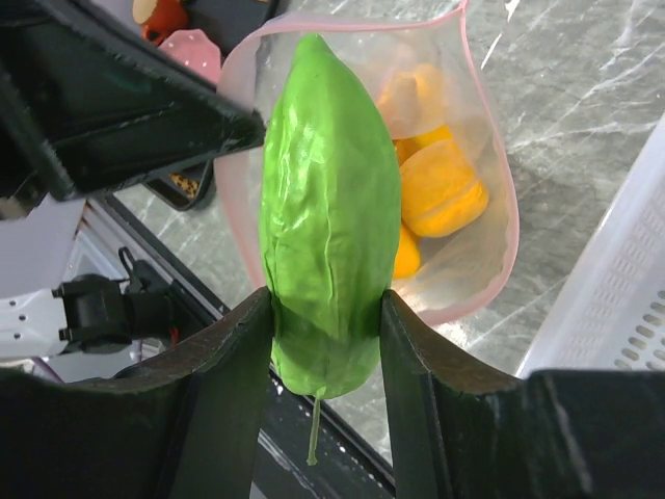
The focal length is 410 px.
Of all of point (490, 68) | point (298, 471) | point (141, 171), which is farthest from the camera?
point (298, 471)

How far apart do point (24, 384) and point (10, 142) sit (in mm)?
158

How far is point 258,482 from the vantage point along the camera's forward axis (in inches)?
3.59

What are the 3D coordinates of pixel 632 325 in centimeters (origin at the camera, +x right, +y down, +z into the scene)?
(21.0, 5.7, 29.1)

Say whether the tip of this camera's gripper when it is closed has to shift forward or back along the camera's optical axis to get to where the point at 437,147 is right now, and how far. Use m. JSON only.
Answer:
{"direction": "forward", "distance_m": 0.123}

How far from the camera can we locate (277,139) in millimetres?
116

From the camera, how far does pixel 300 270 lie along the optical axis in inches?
4.85

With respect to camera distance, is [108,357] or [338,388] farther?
[108,357]

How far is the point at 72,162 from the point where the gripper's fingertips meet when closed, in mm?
111

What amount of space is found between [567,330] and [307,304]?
6.76 inches

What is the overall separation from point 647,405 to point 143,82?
17.5 centimetres

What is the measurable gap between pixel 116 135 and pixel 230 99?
0.048 m

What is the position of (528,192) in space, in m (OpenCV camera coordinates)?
(0.156, -0.045, 0.336)

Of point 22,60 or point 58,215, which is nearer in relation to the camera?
point 22,60

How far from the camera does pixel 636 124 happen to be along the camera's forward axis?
0.299 meters

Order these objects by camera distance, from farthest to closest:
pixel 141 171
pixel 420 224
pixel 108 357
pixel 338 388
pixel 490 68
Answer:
pixel 108 357, pixel 490 68, pixel 420 224, pixel 141 171, pixel 338 388

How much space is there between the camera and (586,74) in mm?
318

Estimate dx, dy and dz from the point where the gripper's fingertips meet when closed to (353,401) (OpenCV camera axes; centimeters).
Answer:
(1.9, 13.8, 26.4)

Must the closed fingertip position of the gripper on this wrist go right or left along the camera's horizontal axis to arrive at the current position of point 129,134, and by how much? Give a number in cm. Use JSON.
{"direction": "left", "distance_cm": 7.9}

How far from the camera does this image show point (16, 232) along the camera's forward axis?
654 mm

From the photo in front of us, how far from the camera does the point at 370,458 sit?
39.8 cm

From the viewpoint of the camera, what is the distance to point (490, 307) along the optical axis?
0.347 m

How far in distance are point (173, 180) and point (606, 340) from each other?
0.547 meters

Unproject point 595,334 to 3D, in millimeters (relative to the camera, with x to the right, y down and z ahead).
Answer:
(171, 58, 271)

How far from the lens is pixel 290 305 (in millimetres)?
130

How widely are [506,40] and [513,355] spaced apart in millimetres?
270

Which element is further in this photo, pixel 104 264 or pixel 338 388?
pixel 104 264
